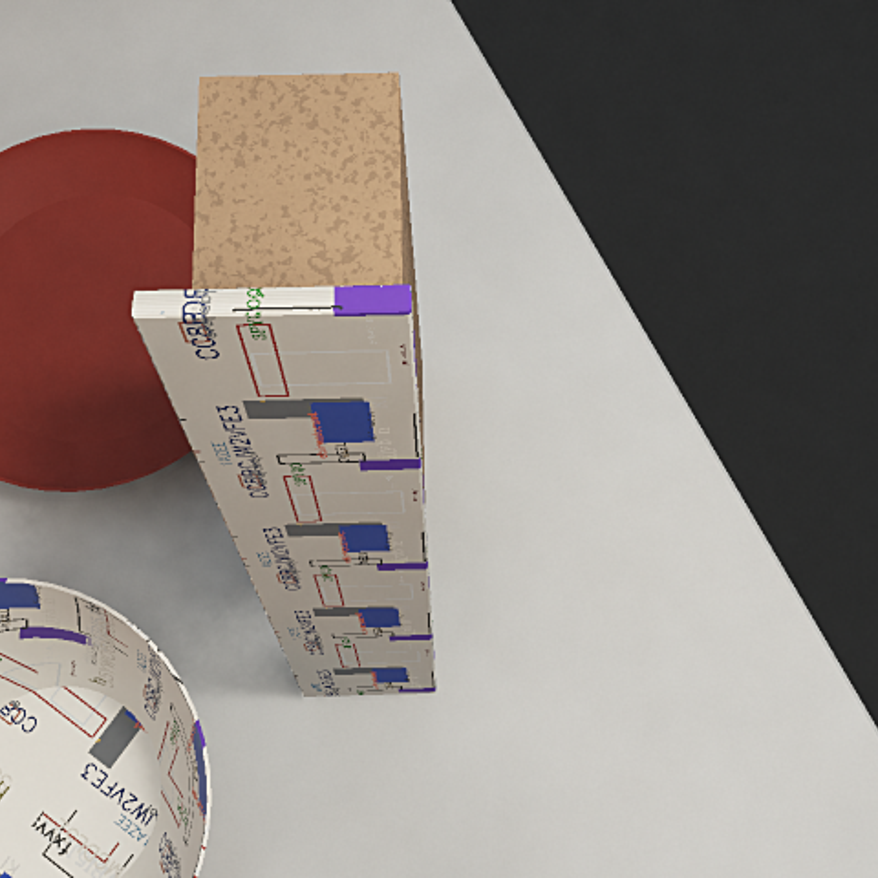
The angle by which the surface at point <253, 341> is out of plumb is 15°.
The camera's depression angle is 76°.
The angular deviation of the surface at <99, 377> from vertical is 90°.
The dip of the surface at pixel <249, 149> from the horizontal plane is 0°.
